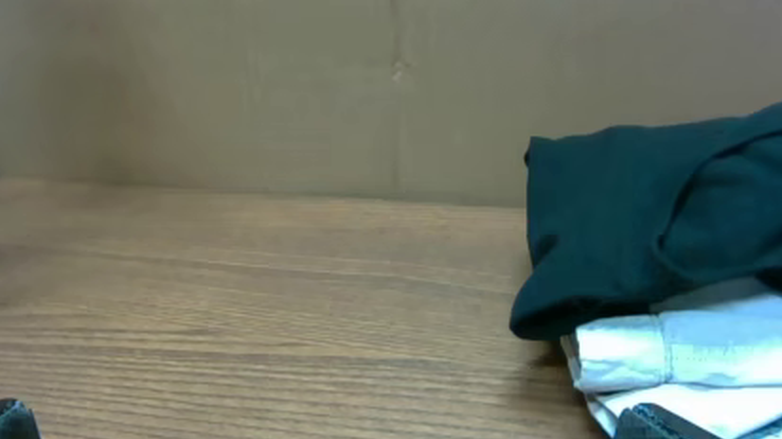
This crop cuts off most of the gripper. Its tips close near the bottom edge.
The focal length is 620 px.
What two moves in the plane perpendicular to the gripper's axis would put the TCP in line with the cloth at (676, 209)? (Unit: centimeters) It's 19.0 cm to the right and 6.6 cm down in the gripper's frame.
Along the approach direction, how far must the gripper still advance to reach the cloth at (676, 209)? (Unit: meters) The cloth at (676, 209): 0.231 m.
